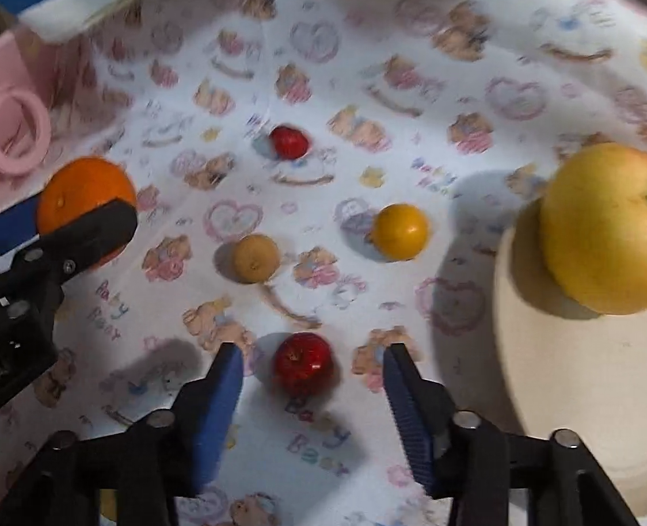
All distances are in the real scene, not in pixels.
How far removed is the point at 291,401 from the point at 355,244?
3.50 inches

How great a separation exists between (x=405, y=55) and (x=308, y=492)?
0.230m

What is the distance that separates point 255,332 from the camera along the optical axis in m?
0.164

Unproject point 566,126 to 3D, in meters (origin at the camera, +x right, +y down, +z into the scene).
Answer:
(0.145, -0.080, 0.161)

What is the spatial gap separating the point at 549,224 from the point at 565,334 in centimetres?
5.7

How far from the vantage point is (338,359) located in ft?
0.509

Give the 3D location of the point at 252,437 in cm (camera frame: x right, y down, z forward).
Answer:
(-3.0, 7.5, 13.6)

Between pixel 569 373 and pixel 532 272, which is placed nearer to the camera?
pixel 569 373

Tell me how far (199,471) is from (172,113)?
30.1 cm

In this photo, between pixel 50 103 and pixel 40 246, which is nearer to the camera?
pixel 40 246

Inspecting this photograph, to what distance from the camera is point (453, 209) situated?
0.661ft

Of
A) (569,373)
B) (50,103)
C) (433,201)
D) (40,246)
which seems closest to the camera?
(40,246)

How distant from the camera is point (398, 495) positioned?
120 millimetres

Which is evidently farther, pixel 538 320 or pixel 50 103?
pixel 50 103

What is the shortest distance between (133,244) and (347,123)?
0.168 meters

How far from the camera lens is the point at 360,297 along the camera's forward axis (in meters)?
0.172

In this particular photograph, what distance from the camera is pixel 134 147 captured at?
0.255 metres

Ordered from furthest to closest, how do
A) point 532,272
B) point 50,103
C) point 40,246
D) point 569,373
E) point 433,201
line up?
point 50,103 > point 433,201 > point 532,272 > point 569,373 > point 40,246

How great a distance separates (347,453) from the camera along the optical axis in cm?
13.2

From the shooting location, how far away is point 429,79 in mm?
185

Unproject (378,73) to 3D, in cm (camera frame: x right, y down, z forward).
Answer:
(3.6, -12.0, 19.9)

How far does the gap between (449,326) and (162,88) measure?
1.028 ft

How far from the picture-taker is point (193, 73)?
0.259 metres
